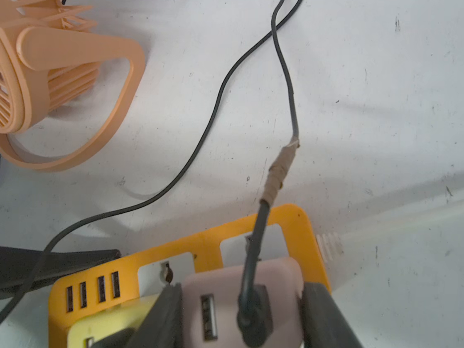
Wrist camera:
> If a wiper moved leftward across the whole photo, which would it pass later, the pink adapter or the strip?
the strip
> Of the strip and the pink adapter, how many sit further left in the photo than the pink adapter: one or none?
one
